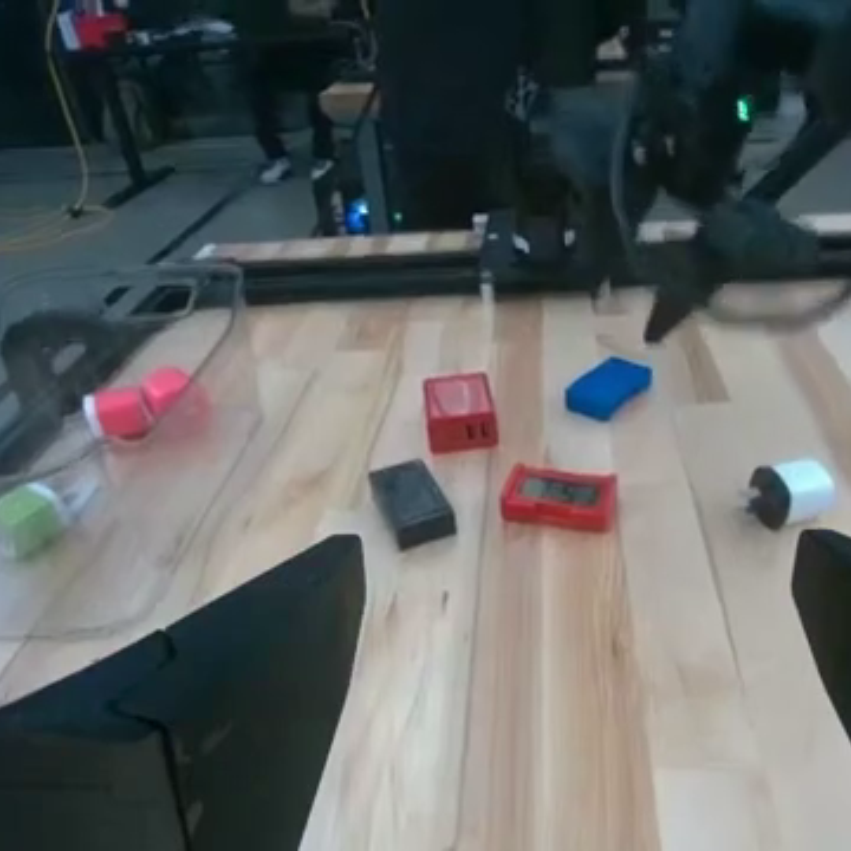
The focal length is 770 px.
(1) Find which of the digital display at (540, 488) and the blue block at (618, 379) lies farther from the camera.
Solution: The blue block.
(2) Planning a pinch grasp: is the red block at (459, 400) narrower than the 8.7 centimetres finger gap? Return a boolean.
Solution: True
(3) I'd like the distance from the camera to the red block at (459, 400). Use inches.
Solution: Roughly 20.4 inches.
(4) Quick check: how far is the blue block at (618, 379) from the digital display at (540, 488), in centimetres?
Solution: Roughly 13.7 centimetres.
